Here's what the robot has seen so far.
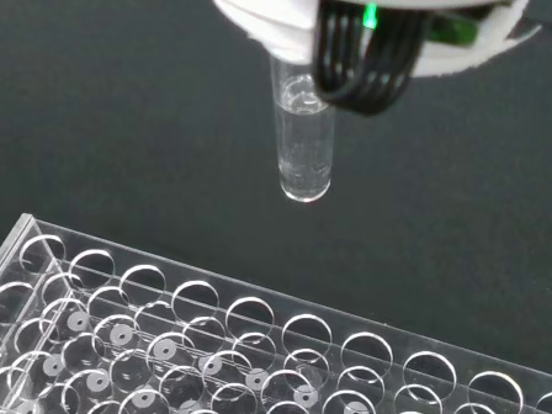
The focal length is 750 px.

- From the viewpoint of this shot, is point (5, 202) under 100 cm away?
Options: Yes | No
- Yes
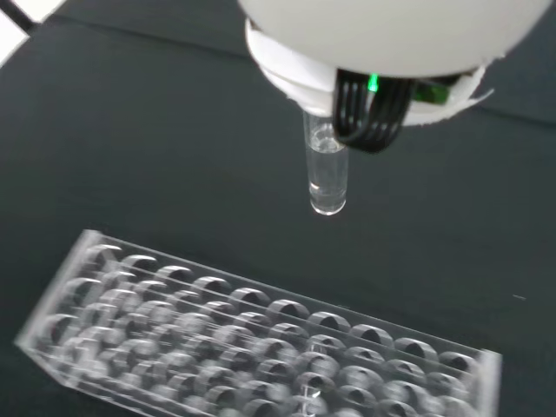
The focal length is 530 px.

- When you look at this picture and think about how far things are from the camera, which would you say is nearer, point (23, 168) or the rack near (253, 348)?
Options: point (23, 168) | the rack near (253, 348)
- the rack near (253, 348)
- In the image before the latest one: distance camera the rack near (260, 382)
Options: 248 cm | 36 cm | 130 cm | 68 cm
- 36 cm
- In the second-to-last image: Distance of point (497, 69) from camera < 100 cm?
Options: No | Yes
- Yes
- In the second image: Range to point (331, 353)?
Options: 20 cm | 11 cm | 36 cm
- 36 cm
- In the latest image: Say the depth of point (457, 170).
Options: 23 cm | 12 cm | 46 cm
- 46 cm
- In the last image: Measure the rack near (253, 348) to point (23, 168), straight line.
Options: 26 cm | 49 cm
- 26 cm
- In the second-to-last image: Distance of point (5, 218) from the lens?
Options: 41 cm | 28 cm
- 41 cm
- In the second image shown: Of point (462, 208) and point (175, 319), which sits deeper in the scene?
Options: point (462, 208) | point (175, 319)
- point (462, 208)
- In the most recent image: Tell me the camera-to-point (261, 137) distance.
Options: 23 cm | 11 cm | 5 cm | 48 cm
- 48 cm
